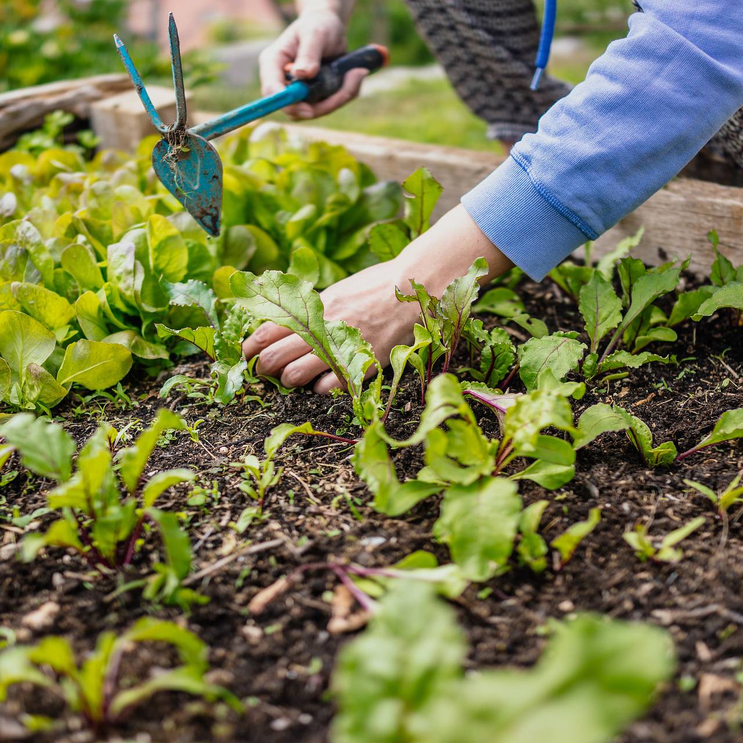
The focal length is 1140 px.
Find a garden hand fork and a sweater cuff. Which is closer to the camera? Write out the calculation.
Garden hand fork: at (194, 145), depth ≈ 100.6 cm
Sweater cuff: at (524, 220), depth ≈ 91.1 cm
Comparison: 91.1 < 100.6
Closer to the camera: sweater cuff
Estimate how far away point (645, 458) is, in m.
0.858
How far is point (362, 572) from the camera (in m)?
0.760
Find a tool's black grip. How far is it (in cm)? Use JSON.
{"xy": [341, 68], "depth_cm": 118.7}
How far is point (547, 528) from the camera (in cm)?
79.7
